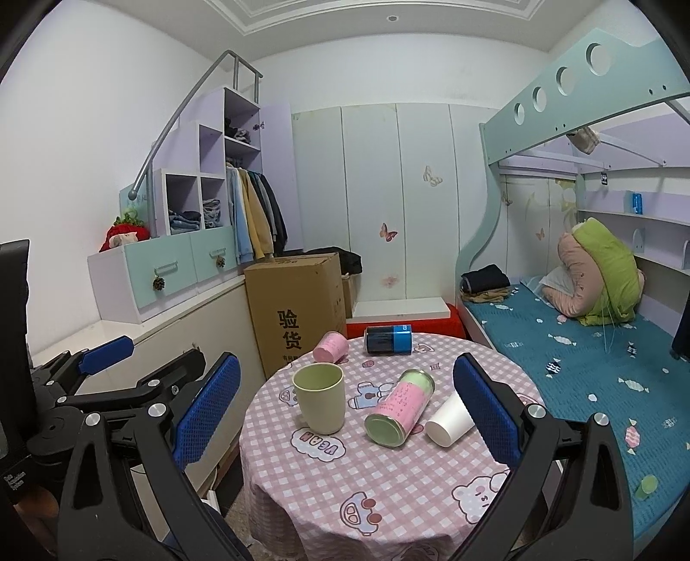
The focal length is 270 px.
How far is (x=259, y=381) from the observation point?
138.3cm

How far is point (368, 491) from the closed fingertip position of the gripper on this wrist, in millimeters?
271

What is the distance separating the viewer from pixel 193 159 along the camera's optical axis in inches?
42.20

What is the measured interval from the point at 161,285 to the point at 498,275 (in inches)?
71.92

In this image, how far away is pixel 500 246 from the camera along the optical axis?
5.599 feet

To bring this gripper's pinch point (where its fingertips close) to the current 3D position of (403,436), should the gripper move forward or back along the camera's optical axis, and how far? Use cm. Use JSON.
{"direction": "forward", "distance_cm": 18.9}

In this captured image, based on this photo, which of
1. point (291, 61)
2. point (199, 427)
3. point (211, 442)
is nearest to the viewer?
point (199, 427)

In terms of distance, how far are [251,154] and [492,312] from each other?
1952 mm

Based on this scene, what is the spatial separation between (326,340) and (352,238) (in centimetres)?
135.4

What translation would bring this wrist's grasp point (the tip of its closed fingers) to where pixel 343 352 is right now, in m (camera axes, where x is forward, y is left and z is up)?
(0.478, 0.001, -0.130)

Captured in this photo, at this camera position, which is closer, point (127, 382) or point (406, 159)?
point (127, 382)

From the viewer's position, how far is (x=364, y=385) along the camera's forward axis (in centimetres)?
51.0

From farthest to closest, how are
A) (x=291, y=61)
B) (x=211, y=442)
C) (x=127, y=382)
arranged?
(x=291, y=61) → (x=211, y=442) → (x=127, y=382)

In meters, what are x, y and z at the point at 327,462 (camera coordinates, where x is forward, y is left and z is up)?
(0.320, 0.024, -0.262)

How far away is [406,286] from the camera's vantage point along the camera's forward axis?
1.904m

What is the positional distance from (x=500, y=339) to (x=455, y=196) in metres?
1.060

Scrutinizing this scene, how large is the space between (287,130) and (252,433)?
6.146 feet

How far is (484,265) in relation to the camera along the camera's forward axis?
1760mm

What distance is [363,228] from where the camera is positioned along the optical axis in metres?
1.850

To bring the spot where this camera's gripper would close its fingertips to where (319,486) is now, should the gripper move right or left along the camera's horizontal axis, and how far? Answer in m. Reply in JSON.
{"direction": "left", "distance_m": 0.033}

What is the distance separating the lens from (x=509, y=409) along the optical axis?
0.068 metres

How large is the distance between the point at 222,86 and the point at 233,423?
190.4 cm

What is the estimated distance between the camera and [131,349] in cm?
17.0

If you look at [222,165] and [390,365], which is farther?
[222,165]

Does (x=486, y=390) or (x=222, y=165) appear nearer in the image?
(x=486, y=390)

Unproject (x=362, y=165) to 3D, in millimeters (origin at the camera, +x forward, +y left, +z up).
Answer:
(1739, -132, 803)

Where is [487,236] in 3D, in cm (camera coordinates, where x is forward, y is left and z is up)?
(169.1, -103.0, 32.0)
